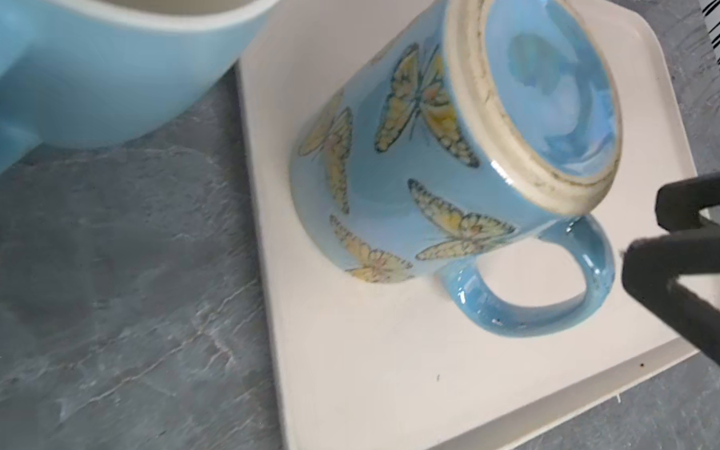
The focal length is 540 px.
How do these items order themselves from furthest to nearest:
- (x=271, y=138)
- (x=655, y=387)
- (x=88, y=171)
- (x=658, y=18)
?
(x=658, y=18) → (x=655, y=387) → (x=271, y=138) → (x=88, y=171)

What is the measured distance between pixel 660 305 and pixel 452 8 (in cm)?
10.3

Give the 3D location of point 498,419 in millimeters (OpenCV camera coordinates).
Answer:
(70, 90, 263)

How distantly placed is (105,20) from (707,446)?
421mm

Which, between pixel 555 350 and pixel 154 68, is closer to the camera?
pixel 154 68

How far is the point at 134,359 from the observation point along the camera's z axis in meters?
0.204

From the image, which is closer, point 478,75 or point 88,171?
point 478,75

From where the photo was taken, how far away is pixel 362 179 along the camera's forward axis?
193mm

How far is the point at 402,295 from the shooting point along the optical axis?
0.836ft

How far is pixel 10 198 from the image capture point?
0.199 metres

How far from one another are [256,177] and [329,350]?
0.071 m

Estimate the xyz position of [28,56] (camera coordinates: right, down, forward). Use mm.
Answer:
(-65, -33, 130)

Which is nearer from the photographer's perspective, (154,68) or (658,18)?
(154,68)

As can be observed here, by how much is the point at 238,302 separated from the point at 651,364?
265 mm

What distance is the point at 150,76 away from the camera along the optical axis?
141 mm

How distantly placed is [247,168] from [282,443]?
0.328 feet

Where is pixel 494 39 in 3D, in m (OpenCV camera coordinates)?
(0.041, -0.053, 0.156)

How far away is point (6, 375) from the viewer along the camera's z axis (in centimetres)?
18.8

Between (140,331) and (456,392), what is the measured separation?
0.438 ft

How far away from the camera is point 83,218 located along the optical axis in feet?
0.678

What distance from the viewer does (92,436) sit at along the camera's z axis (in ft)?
0.636

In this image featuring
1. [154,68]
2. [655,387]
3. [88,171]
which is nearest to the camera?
[154,68]

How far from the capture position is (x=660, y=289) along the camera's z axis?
0.461 ft
